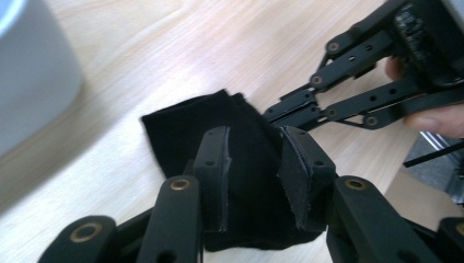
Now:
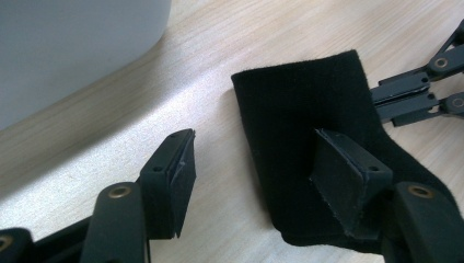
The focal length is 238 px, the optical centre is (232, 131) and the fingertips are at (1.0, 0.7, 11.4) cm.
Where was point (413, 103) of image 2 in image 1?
[302, 116]
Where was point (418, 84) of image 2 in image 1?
[303, 100]
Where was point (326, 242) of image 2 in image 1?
[237, 245]
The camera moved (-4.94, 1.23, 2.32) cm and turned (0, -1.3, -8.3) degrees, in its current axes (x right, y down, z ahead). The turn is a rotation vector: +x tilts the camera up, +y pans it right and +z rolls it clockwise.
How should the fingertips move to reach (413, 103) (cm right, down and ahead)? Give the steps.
In image 1: (302, 116)
Lens distortion: small
With the camera's turn undone = (302, 116) rotated by (0, 1.3, 8.3) degrees = (309, 127)
Shift in x = 309 − 413 = -104 px
Pixels from centre = 309 − 232 = 77 px
Depth = (focal length × move right − pixels from centre × move ahead) / shift = (238 × (-4.94) − 77 × 2.32) / (-104) = (-1175.72 − 178.64) / (-104) = -1354.36 / (-104) = 13.0 cm
Right of the camera = (x − centre x) × depth / focal length = (413 − 232) × 13.0 / 238 = 9.9 cm
Down from the camera = (y − centre y) × depth / focal length = (103 − 131) × 13.0 / 238 = -1.5 cm
Offset = (right, down, depth) − fingertips = (9.9, -1.5, 13.0) − (1.0, 0.7, 11.4) = (8.9, -2.2, 1.6) cm
Between the fingers? no
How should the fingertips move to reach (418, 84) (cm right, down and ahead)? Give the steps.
In image 1: (303, 100)
Lens distortion: small
With the camera's turn undone = (303, 100) rotated by (0, 1.3, 8.3) degrees = (313, 111)
Shift in x = 313 − 418 = -105 px
Pixels from centre = 313 − 232 = 81 px
Depth = (focal length × move right − pixels from centre × move ahead) / shift = (238 × (-4.94) − 81 × 2.32) / (-105) = (-1175.72 − 187.92) / (-105) = -1363.64 / (-105) = 13.0 cm
Right of the camera = (x − centre x) × depth / focal length = (418 − 232) × 13.0 / 238 = 10.2 cm
Down from the camera = (y − centre y) × depth / focal length = (84 − 131) × 13.0 / 238 = -2.6 cm
Offset = (right, down, depth) − fingertips = (10.2, -2.6, 13.0) − (1.0, 0.7, 11.4) = (9.2, -3.3, 1.6) cm
Between the fingers? no
